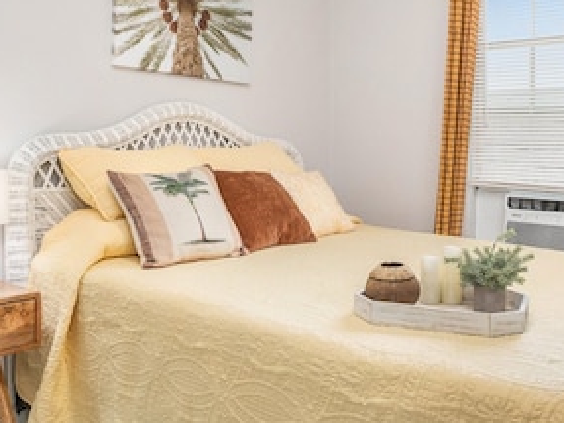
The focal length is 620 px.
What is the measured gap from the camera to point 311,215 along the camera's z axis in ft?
9.55

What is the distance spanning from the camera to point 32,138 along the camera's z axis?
8.64 feet

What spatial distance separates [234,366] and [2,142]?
1.49 meters

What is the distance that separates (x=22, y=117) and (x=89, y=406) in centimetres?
119

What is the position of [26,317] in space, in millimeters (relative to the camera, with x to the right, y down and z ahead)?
(-836, 344, 2240)

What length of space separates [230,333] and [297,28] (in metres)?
2.58

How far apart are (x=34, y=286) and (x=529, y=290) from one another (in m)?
1.74

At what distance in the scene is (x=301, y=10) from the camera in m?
3.82

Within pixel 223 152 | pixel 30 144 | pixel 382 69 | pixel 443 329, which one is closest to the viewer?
pixel 443 329

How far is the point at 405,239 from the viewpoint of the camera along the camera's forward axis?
9.55 ft

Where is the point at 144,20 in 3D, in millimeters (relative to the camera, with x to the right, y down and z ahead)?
(-641, -915, 2978)

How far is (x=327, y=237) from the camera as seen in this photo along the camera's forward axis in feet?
9.61

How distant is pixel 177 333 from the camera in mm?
1844

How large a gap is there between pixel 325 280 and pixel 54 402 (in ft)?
3.26

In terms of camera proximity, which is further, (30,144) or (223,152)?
(223,152)

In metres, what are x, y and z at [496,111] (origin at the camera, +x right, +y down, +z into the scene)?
(1.21, -0.56, 3.30)

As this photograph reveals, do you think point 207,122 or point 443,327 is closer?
point 443,327

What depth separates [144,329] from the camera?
195 centimetres

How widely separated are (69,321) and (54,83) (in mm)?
1068

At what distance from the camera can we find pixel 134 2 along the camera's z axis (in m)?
2.93

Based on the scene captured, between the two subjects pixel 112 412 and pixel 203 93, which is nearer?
pixel 112 412

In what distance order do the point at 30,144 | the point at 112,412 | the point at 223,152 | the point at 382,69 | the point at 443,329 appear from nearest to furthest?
1. the point at 443,329
2. the point at 112,412
3. the point at 30,144
4. the point at 223,152
5. the point at 382,69

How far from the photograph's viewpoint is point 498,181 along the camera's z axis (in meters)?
3.30
